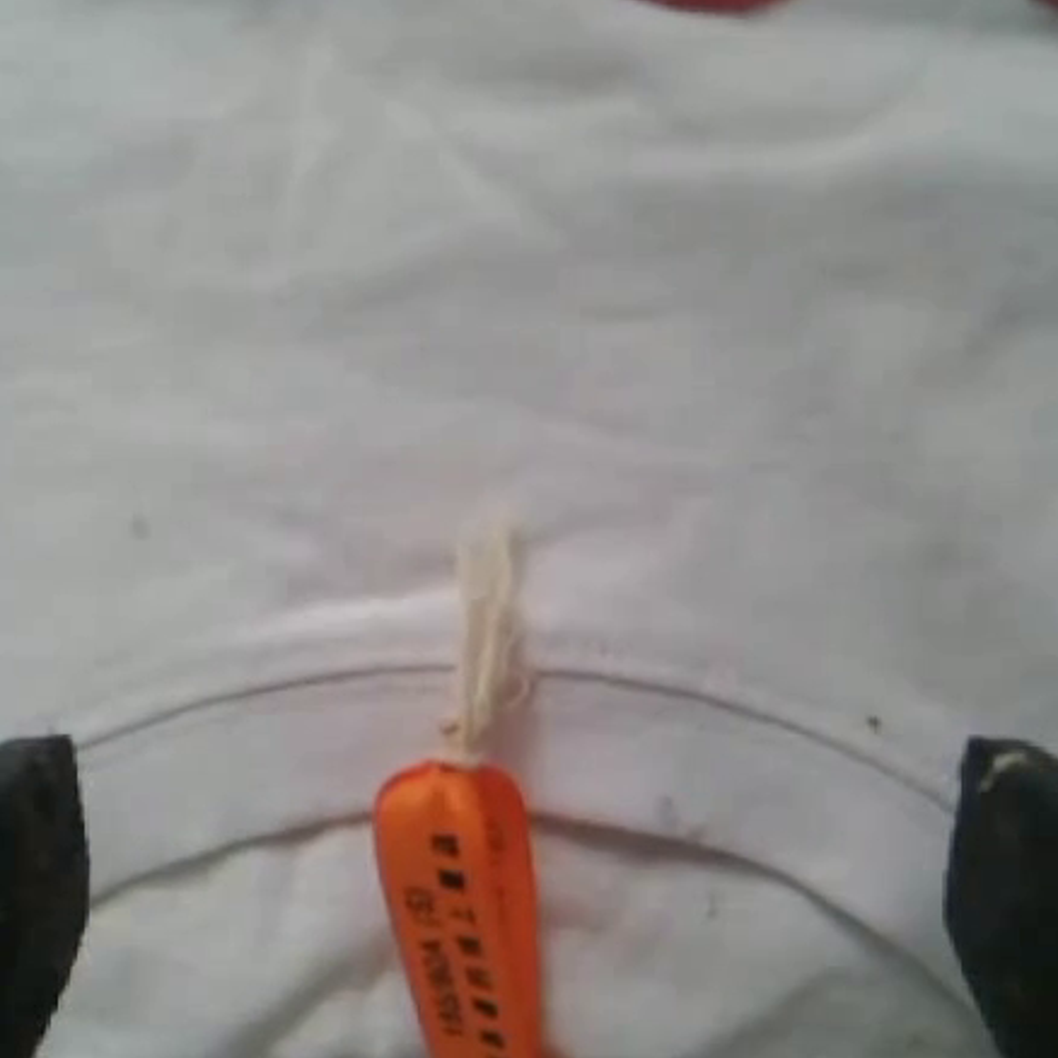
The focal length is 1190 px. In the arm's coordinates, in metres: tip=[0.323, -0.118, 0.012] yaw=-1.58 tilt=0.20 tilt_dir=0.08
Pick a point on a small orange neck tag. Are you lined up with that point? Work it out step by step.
Small orange neck tag: pixel (462, 926)
Spot straight below the gripper: (530, 734)
Offset right in the image: about -0.007 m
Offset up in the image: about -0.016 m
Image right, in the arm's axes = (cos(yaw), sin(yaw)) = (cos(-1.58), sin(-1.58)) = (-0.009, -1.000)
Image up, in the arm's axes = (-sin(yaw), cos(yaw)) = (1.000, -0.009)
Move = offset right * image right + offset up * image up = -0.007 * (-0.009, -1.000) + (-0.016) * (1.000, -0.009) = (-0.016, 0.007) m
Goal = tip + move = (0.323, -0.118) + (-0.016, 0.007) = (0.307, -0.111) m
Length of the move = sqrt((-0.016)^2 + 0.007^2) = 0.017 m
Lined up (within 0.02 m)? 0.017 < 0.02, so yes
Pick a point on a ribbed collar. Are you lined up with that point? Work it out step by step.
Ribbed collar: pixel (711, 791)
Spot straight below the gripper: (530, 734)
Offset right in the image: about 0.022 m
Offset up in the image: about -0.008 m
Image right, in the arm's axes = (cos(yaw), sin(yaw)) = (cos(-1.58), sin(-1.58)) = (-0.009, -1.000)
Image up, in the arm's axes = (-sin(yaw), cos(yaw)) = (1.000, -0.009)
Move = offset right * image right + offset up * image up = 0.022 * (-0.009, -1.000) + (-0.008) * (1.000, -0.009) = (-0.008, -0.022) m
Goal = tip + move = (0.323, -0.118) + (-0.008, -0.022) = (0.315, -0.140) m
Length of the move = sqrt((-0.008)^2 + (-0.022)^2) = 0.023 m
Lined up (within 0.02 m)? 0.023 >= 0.02, so no
